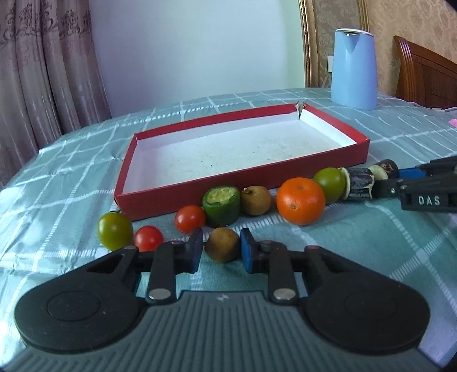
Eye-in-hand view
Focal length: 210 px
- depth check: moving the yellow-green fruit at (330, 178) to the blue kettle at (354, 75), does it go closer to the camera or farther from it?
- Farther.
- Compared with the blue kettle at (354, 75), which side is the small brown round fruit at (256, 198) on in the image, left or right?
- Left.
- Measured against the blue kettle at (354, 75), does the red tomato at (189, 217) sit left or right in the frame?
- Left.
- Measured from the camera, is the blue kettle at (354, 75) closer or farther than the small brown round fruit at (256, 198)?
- Farther.
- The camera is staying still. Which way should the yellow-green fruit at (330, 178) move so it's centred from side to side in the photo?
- Left.
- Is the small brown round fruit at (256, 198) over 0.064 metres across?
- No.
